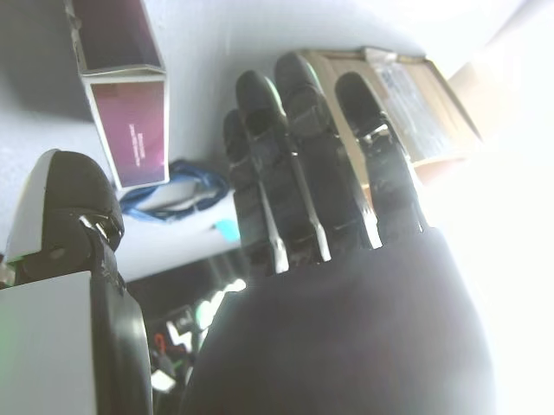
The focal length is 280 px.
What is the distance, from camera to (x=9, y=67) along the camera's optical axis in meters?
0.168

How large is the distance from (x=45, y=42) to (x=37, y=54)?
0.034ft

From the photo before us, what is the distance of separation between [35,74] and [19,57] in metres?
0.015

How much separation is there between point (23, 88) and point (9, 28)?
0.154ft

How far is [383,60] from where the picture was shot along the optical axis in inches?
11.27

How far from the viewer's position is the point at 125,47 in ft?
0.447

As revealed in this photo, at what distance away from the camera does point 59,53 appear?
0.564 ft

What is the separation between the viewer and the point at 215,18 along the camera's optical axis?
0.190 meters

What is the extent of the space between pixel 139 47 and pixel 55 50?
0.256ft

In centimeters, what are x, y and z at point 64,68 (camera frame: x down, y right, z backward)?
(-10.0, -15.2, -18.2)

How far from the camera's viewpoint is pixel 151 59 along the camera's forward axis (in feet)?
0.460

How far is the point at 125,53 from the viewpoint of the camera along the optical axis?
135 millimetres

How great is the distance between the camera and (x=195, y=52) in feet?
0.681

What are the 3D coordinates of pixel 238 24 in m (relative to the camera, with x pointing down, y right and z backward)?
(-0.139, -0.041, -0.201)

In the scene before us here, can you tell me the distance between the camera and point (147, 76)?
0.140m

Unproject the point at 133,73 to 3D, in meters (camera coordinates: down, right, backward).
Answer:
(-0.071, -0.078, -0.136)
